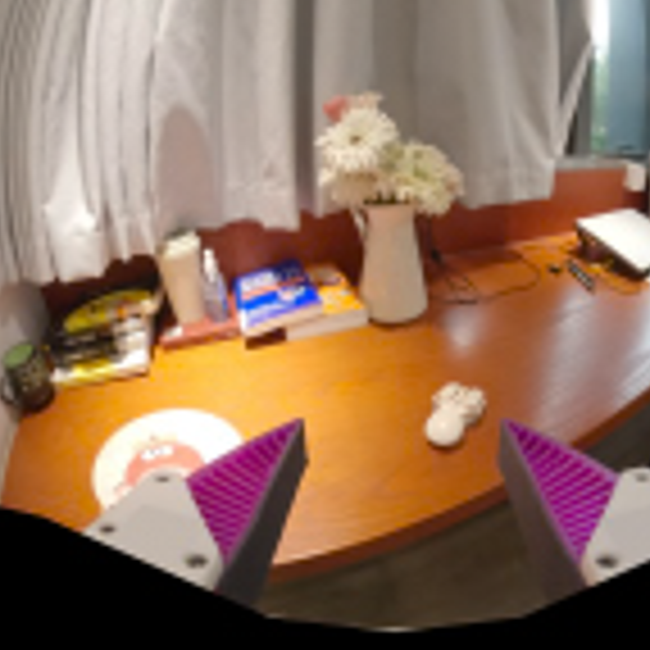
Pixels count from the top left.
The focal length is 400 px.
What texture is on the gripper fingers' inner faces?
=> The inner faces of the gripper fingers have parallel ridges.
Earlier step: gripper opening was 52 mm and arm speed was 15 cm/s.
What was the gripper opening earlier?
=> The gripper opening was 52 mm.
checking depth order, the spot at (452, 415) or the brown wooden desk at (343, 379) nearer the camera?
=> the spot at (452, 415)
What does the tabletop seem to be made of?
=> The tabletop seems to be made of wood.
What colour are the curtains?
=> The curtains are a pale grey-white.
